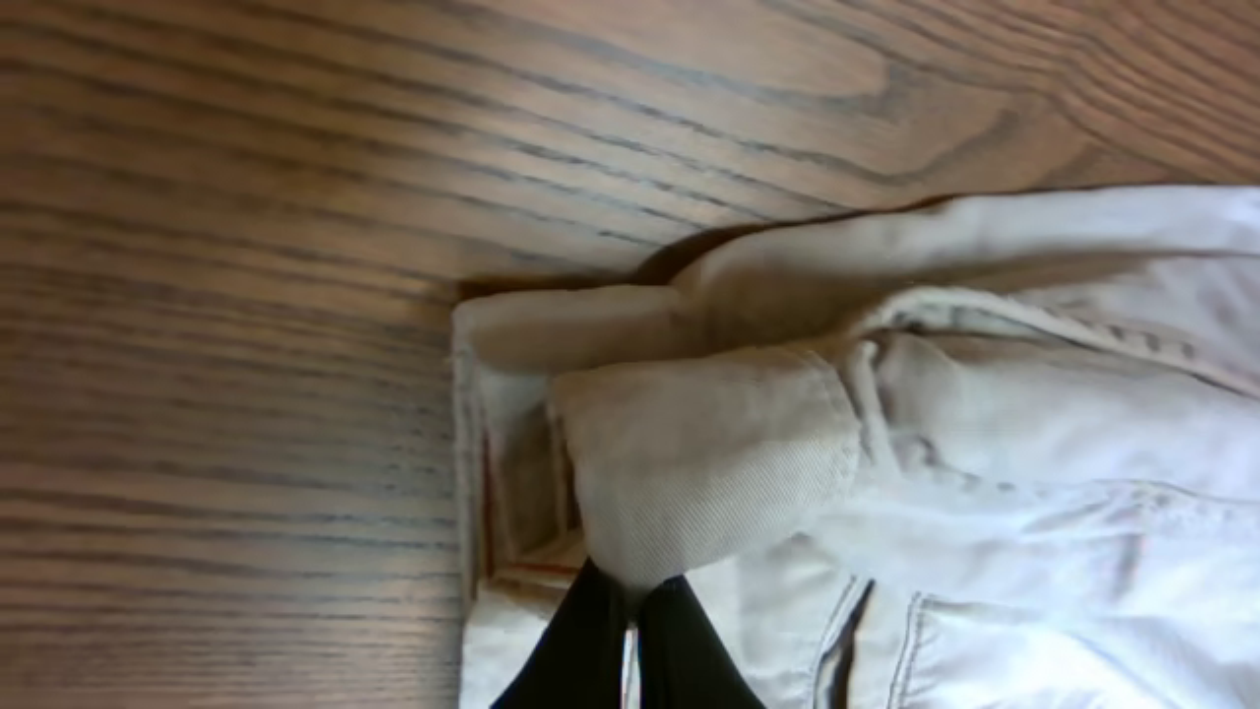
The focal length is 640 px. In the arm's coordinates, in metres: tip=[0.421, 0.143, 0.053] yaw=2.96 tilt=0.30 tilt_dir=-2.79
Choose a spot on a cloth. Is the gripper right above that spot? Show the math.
Cloth: at (916, 412)
Spot straight below the gripper: (572, 450)
Offset right in the picture ~ 0.073 m
Offset up in the picture ~ 0.008 m
Picture right, in the arm's axes = (cos(yaw), sin(yaw)) = (cos(2.96), sin(2.96)) = (-0.984, 0.181)
Picture up, in the arm's axes = (-sin(yaw), cos(yaw)) = (-0.181, -0.984)
Move = offset right * picture right + offset up * picture up = 0.073 * (-0.984, 0.181) + 0.008 * (-0.181, -0.984) = (-0.073, 0.005) m
Goal = tip + move = (0.421, 0.143) + (-0.073, 0.005) = (0.348, 0.148) m
Distance to move = sqrt((-0.073)**2 + 0.005**2) = 0.073 m
Lined up (within 0.02 m)? 0.073 >= 0.02, so no
